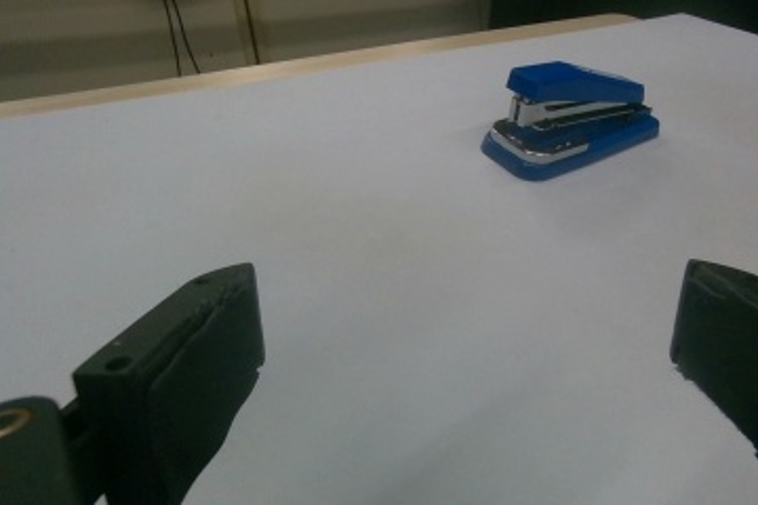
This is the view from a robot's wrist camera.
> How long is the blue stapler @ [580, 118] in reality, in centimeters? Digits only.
11.2
